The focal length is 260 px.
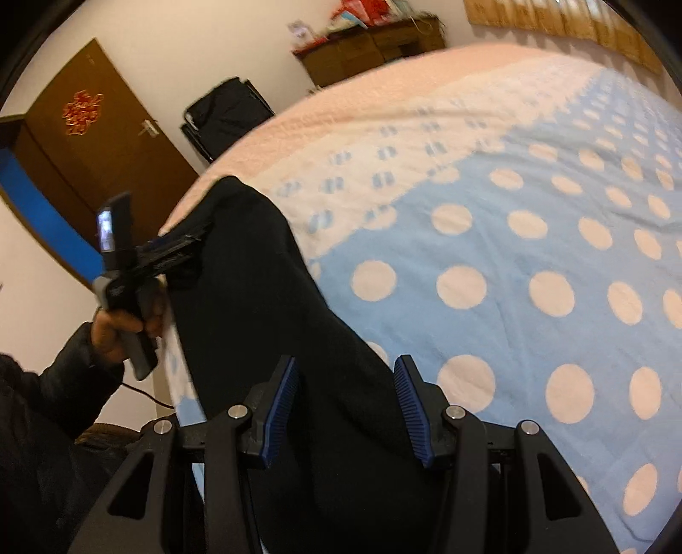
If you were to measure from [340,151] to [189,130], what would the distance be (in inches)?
70.35

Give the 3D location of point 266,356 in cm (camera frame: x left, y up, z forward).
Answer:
(5.0, -4.2, 16.2)

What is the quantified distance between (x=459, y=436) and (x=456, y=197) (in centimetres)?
18.0

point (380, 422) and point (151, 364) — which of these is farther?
point (151, 364)

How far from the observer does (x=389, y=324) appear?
0.504 ft

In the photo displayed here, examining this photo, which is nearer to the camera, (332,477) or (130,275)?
(332,477)

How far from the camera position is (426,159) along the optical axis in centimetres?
22.7

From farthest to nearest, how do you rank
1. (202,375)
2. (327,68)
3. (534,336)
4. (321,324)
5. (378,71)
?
(327,68) → (378,71) → (202,375) → (321,324) → (534,336)

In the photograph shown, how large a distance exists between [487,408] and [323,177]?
269mm

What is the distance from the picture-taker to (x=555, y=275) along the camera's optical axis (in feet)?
0.40

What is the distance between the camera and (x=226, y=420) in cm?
6.8

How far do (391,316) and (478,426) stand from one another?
9.7 centimetres

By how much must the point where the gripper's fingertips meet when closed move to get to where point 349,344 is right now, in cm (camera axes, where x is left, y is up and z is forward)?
(-0.2, 0.7, 1.5)

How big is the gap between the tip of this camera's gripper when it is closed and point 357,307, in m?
0.05

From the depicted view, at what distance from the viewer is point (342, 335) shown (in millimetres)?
149

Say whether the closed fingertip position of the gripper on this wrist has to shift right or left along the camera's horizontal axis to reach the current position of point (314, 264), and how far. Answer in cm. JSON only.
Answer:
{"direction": "left", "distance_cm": 2.4}

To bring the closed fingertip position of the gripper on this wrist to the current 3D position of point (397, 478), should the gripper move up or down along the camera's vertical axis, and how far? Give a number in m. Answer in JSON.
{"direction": "down", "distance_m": 0.050}

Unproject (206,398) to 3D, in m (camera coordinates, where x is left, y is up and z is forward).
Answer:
(0.107, -0.082, 0.171)

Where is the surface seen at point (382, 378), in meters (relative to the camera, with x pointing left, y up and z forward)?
(-0.020, -0.044, 0.128)

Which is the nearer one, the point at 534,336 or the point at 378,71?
the point at 534,336

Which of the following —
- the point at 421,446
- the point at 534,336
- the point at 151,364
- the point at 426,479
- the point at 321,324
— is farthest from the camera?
the point at 151,364

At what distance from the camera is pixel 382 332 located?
153mm

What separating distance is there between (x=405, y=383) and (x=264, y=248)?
16.2cm

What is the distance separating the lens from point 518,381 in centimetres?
10.6

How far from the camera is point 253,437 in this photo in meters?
0.07

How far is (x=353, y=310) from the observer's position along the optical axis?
16.9cm

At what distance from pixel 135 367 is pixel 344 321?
0.27 m
